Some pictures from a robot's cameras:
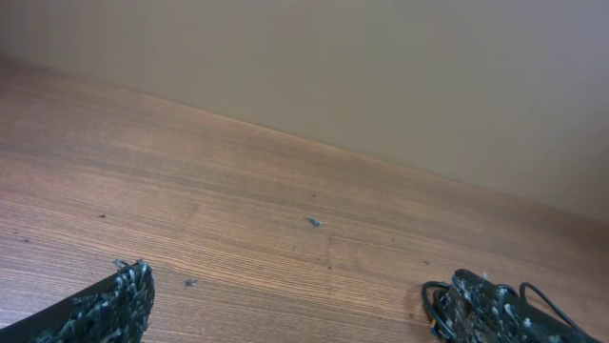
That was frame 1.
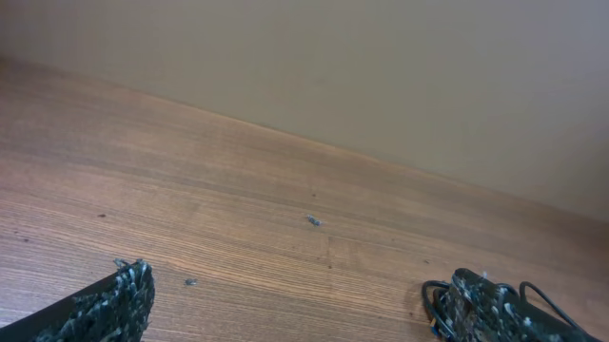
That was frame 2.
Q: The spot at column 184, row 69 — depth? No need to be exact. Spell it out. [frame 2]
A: Fifty-seven centimetres.
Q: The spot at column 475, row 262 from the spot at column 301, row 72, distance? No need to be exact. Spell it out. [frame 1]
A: Forty-two centimetres.
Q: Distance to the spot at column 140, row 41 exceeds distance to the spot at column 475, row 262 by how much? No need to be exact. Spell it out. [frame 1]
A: Eleven centimetres.
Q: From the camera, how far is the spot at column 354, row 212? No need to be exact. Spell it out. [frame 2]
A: Forty-five centimetres.
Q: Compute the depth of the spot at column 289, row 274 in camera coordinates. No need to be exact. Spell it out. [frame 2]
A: Thirty-two centimetres.
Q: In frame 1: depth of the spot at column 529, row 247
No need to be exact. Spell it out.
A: Fifty-two centimetres.
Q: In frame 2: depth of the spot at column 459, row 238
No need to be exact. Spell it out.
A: Forty-eight centimetres.
